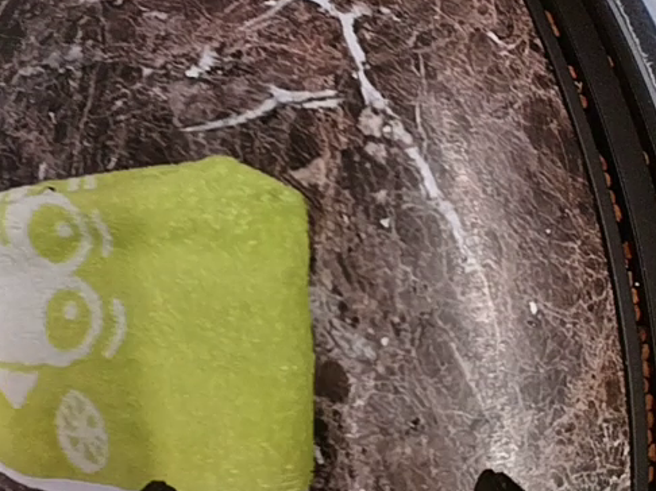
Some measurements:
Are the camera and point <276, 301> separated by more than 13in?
no
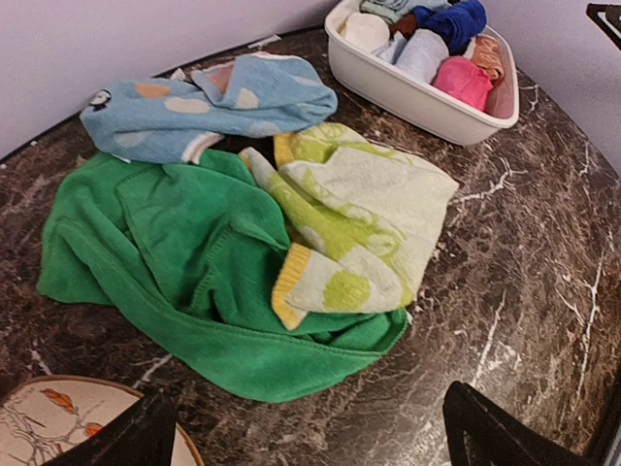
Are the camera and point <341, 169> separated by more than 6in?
yes
